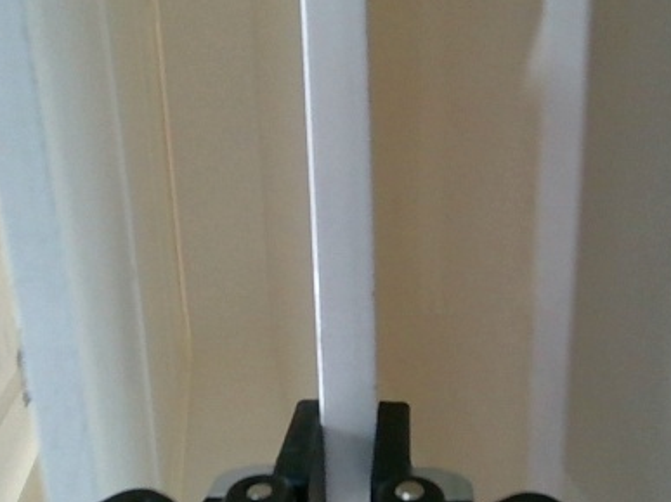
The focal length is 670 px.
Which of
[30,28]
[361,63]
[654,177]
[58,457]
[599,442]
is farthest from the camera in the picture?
[599,442]

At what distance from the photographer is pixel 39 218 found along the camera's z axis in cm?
15.7

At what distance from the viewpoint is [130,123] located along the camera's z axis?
10.14 inches

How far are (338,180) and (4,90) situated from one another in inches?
3.03

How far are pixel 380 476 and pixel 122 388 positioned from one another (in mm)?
104

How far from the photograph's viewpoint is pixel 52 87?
15.8 cm

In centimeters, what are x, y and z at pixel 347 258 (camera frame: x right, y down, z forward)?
(0.3, 0.1, 13.2)

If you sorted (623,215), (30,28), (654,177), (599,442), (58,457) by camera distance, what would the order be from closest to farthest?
(30,28) < (58,457) < (654,177) < (623,215) < (599,442)

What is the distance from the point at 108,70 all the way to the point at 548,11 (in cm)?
13.6

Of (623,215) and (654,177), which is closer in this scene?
(654,177)

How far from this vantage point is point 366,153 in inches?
4.95

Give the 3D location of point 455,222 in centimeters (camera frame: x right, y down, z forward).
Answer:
(4.5, -1.1, 24.7)

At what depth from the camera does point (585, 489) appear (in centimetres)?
31.3

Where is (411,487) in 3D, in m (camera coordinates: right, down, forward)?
(0.014, 0.042, 0.121)

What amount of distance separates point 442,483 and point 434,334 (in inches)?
6.53

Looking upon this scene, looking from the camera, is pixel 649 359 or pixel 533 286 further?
pixel 649 359

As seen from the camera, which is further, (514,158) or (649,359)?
(649,359)

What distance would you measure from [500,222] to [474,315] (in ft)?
0.158

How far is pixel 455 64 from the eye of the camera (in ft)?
0.731

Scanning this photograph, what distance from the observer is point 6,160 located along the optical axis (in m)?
0.152

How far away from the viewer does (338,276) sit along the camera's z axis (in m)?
0.134

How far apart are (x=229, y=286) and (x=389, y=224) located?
0.609 ft

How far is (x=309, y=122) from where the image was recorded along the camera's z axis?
124mm
